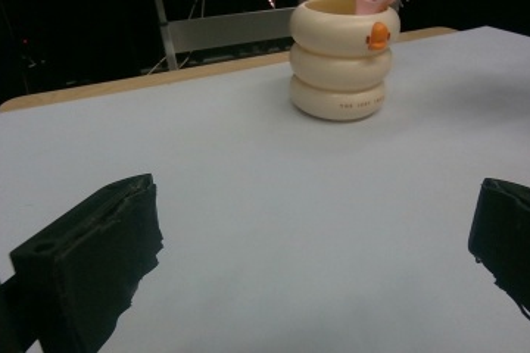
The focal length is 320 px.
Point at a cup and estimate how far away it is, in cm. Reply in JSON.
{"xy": [345, 62], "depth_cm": 28.6}
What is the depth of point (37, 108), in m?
0.352
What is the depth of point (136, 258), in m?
0.076
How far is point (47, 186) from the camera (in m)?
0.250
